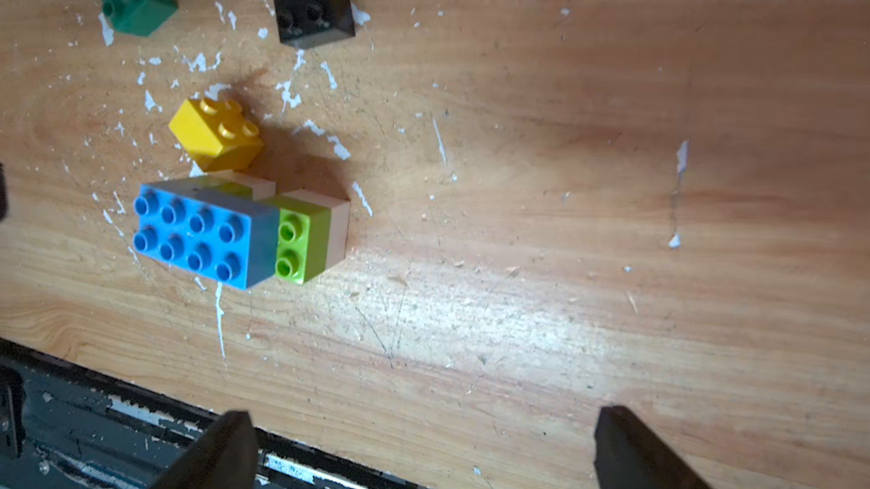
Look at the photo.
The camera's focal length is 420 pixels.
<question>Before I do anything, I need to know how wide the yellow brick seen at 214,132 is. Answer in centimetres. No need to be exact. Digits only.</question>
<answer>3</answer>
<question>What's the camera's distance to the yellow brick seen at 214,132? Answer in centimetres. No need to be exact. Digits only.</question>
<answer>21</answer>
